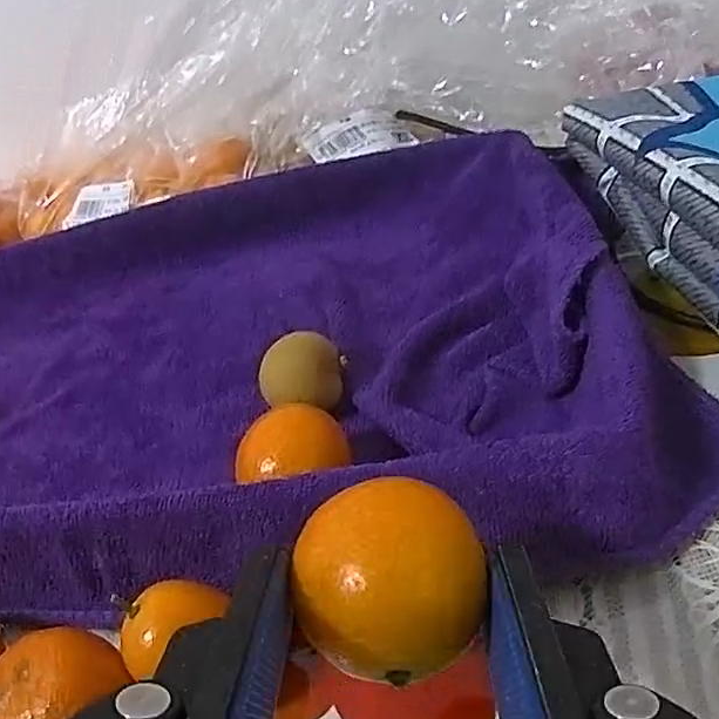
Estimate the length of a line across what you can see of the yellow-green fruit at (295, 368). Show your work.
Physical size: about 2.6 cm
Endpoints: (260, 366), (340, 372)
Size in the image = sqrt((340 - 260)^2 + (372 - 366)^2) = 80 px
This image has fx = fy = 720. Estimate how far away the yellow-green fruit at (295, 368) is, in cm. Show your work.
Distance = focal length * physical size / size in the image = 720 * 2.6 / 80 = 23.4 cm
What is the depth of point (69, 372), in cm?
29.2
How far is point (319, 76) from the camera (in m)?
0.383
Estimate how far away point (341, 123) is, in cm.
35.6
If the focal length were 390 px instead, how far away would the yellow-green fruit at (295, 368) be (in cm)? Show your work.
Distance = focal length * physical size / size in the image = 390 * 2.6 / 80 = 12.7 cm
